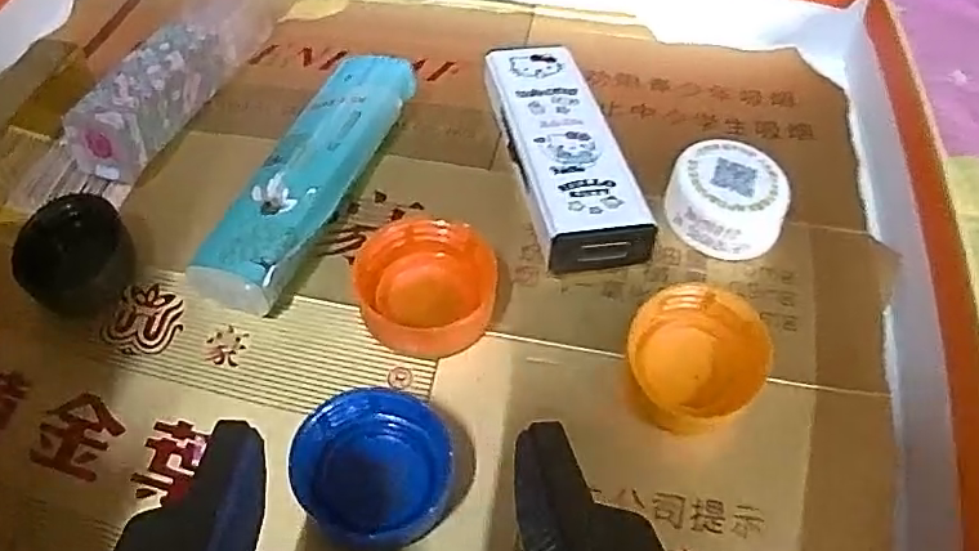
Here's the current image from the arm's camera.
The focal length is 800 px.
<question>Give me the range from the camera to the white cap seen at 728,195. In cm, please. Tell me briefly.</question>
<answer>Maybe 17 centimeters.</answer>
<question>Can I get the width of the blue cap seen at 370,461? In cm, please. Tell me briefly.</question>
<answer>About 3 centimeters across.</answer>
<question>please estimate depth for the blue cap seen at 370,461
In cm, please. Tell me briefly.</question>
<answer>The blue cap seen at 370,461 sits about 15 centimeters away.</answer>
